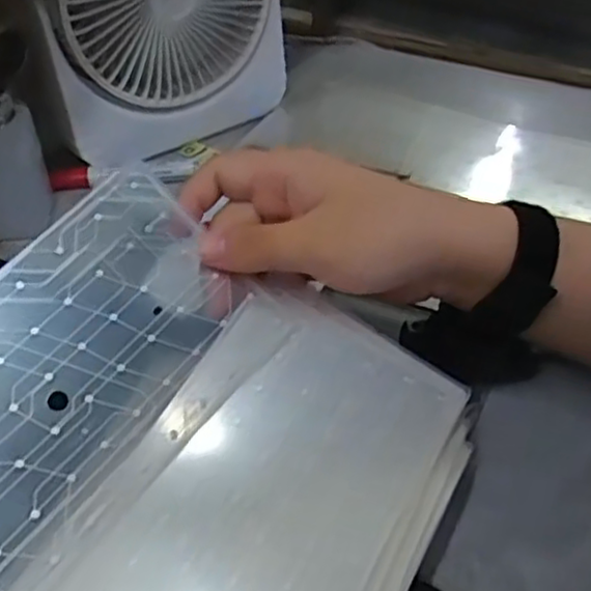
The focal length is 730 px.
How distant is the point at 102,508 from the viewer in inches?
11.76

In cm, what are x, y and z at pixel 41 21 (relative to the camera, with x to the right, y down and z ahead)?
(-17.1, -18.5, 48.3)

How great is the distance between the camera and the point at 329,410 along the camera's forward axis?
337 mm

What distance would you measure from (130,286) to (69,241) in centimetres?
3.4

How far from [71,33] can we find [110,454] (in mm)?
318

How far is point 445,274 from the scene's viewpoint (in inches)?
13.61

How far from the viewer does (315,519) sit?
0.995 ft

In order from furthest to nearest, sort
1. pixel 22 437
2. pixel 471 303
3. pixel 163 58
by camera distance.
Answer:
pixel 163 58
pixel 471 303
pixel 22 437

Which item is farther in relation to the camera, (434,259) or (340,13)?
(340,13)

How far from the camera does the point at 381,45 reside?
767 mm

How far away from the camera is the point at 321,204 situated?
1.066 ft

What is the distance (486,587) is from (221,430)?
13.3 centimetres

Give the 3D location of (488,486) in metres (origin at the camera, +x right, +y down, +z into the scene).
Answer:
(0.091, 0.090, 0.346)

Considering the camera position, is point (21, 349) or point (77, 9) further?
point (77, 9)

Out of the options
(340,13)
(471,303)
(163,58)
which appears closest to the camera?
(471,303)

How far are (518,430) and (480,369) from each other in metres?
0.042

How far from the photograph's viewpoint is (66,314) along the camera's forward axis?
0.324m

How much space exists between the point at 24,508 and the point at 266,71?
1.403ft

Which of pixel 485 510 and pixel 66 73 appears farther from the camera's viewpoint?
pixel 66 73

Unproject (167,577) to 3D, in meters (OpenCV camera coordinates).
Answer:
(-0.048, 0.106, 0.280)

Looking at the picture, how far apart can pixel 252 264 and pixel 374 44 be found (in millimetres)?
505

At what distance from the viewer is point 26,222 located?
19.96 inches

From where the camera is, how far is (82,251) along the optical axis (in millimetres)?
329
